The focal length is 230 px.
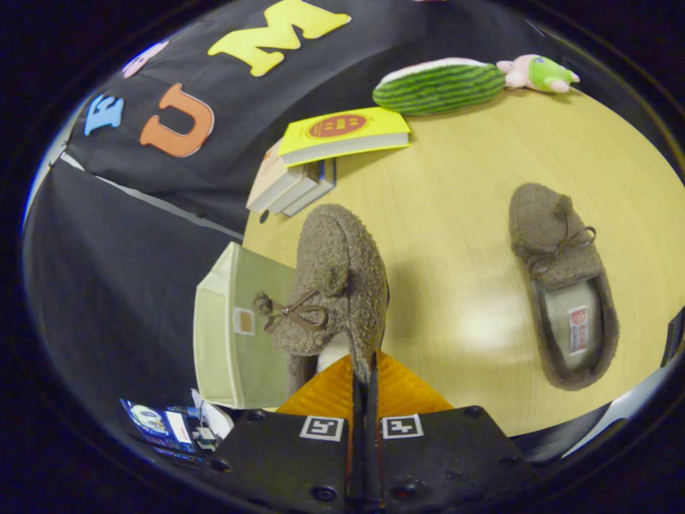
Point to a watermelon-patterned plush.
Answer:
(442, 86)

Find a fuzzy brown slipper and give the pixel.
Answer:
[333,285]

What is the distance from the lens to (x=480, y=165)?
0.933ft

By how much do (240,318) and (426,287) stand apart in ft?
0.832

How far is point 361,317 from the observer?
0.129 m

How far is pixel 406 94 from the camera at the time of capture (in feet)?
1.119

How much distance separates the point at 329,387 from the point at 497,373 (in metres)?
0.205

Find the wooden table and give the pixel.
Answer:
(462,213)

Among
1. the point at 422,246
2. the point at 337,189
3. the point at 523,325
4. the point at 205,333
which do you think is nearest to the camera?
the point at 523,325

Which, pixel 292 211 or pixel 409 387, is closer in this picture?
pixel 409 387

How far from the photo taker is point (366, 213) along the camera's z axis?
422mm

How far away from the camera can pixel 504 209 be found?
9.49 inches

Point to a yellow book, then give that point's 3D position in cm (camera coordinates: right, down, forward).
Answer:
(344, 132), at (-0.1, -29.6, 42.1)

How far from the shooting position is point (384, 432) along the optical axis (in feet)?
0.177

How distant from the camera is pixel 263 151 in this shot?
2.239 feet

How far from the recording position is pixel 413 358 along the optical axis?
0.858ft

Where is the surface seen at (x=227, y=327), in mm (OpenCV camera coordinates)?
(-152, 102, 266)

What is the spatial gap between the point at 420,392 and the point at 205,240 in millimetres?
1201

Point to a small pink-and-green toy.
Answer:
(537, 74)

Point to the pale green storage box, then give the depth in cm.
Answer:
[235, 321], 27.8 cm

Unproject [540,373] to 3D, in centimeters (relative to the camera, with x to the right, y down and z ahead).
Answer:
(20.1, 13.8, 14.5)

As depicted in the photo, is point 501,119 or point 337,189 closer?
point 501,119
